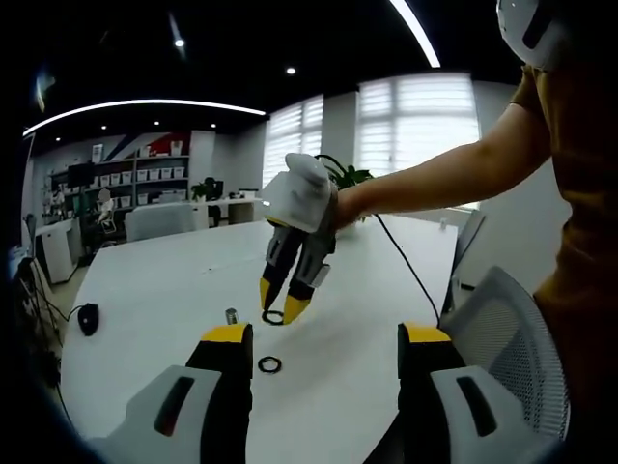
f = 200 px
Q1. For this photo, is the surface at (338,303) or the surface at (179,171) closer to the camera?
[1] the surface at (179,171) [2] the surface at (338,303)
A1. 2

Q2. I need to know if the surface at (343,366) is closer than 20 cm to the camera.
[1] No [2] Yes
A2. 1

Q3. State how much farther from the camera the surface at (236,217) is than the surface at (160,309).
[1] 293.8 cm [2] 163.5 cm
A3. 1

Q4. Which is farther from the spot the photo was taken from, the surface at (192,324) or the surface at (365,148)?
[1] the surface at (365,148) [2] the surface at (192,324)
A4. 1

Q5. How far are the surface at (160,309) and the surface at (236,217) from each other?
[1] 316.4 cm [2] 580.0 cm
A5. 1

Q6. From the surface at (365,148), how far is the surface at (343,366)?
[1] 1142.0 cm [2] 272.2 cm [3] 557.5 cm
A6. 2

